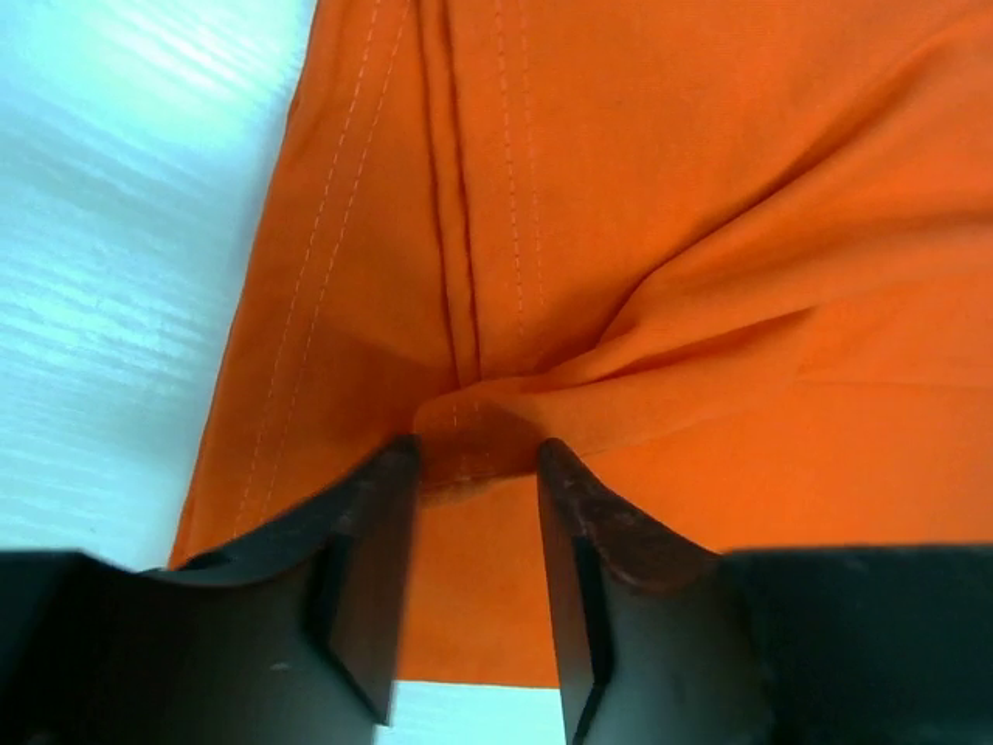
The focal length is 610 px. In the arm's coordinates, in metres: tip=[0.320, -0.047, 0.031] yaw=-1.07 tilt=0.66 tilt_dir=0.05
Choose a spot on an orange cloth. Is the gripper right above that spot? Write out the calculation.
Orange cloth: at (677, 236)
Where the gripper would land: (477, 447)
Error right in the image ≈ 0.061 m
Error up in the image ≈ 0.047 m
Image right, in the arm's axes = (cos(yaw), sin(yaw)) = (cos(-1.07), sin(-1.07)) = (0.480, -0.877)
Image up, in the arm's axes = (-sin(yaw), cos(yaw)) = (0.877, 0.480)
Move = error right × image right + error up × image up = 0.061 × (0.480, -0.877) + 0.047 × (0.877, 0.480) = (0.070, -0.031) m
Target = tip + move = (0.320, -0.047) + (0.070, -0.031) = (0.390, -0.078) m
Distance to move = √(0.070² + (-0.031)²) = 0.077 m
Lined up (within 0.02 m)? 0.077 ≥ 0.02, so no
